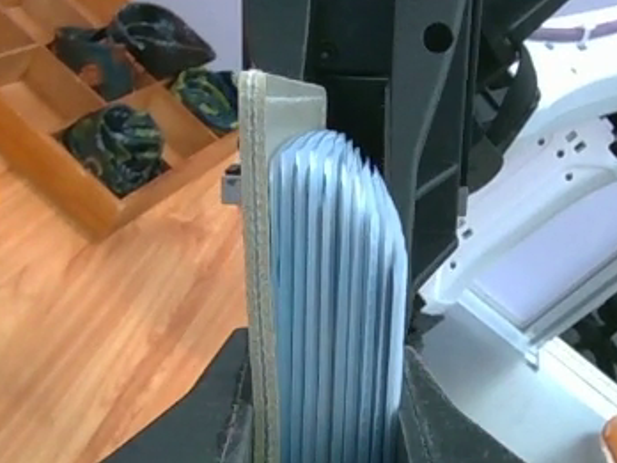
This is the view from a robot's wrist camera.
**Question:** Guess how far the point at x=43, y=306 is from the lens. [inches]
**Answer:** 23.2

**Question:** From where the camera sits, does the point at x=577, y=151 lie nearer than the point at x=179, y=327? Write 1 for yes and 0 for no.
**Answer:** 1

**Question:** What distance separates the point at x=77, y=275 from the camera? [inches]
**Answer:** 24.6

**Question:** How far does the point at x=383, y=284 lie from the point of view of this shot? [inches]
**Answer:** 3.8

